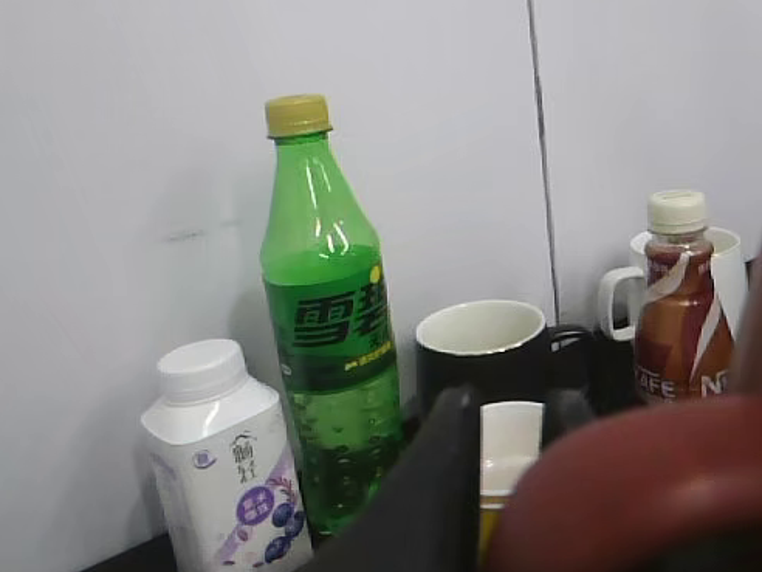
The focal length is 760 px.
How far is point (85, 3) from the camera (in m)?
0.383
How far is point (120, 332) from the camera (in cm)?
41.6
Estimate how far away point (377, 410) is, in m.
0.402
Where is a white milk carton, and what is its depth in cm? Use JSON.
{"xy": [222, 490], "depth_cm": 36.8}
